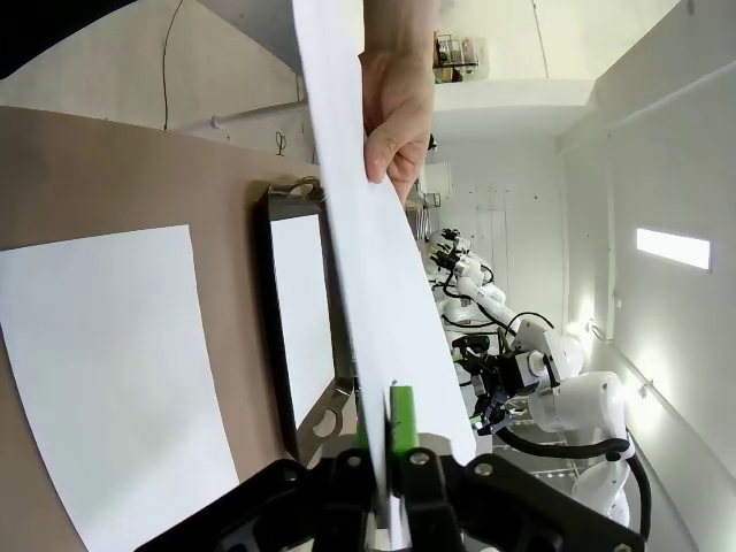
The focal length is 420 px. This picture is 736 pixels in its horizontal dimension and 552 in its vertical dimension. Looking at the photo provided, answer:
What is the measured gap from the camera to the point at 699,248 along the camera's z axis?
201.4cm

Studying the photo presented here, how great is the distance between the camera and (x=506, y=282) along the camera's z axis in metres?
4.98

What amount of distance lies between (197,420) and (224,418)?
1.87 inches

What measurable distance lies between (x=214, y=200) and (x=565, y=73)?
4277 mm

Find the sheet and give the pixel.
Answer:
[380,265]

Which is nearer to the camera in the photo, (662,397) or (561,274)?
(662,397)

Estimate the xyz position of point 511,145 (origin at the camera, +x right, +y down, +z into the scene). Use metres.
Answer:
(1.734, -1.621, 4.592)

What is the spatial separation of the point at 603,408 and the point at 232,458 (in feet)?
1.82

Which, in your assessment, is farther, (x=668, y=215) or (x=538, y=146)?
(x=538, y=146)

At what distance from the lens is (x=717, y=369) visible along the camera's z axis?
183.3 cm

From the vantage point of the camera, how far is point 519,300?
5.00m

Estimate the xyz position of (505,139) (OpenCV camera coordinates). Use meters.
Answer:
(1.663, -1.687, 4.586)

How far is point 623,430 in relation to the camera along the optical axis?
58.9cm

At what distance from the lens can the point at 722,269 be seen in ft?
5.83

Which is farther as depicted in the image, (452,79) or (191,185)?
(452,79)

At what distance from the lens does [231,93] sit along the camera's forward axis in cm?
192.6

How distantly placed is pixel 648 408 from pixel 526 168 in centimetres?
307.5

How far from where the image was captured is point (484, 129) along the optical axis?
13.989ft
